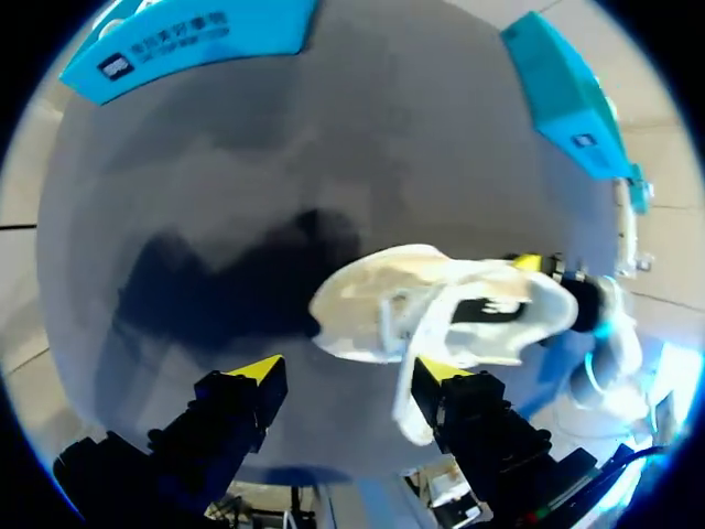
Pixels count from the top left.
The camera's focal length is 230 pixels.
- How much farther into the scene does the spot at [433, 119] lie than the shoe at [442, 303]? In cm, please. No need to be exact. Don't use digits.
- Seven centimetres.
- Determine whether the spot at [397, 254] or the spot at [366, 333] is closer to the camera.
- The spot at [366, 333].
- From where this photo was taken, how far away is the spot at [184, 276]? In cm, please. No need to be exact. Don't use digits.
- Twenty centimetres.
